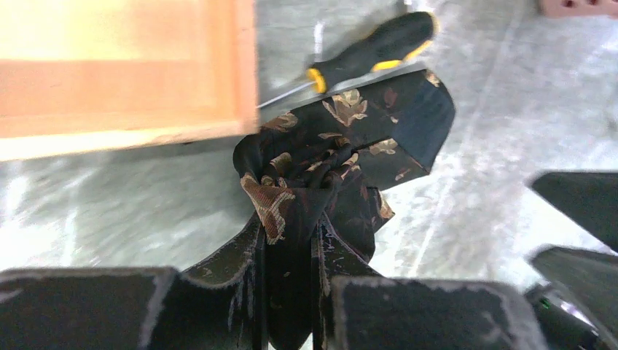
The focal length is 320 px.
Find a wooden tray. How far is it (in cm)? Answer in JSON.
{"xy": [127, 72], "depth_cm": 13.2}
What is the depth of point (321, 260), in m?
0.084
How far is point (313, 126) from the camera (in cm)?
18.1
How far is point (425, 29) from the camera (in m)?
0.180
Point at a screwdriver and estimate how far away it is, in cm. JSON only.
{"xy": [398, 40], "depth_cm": 17.4}
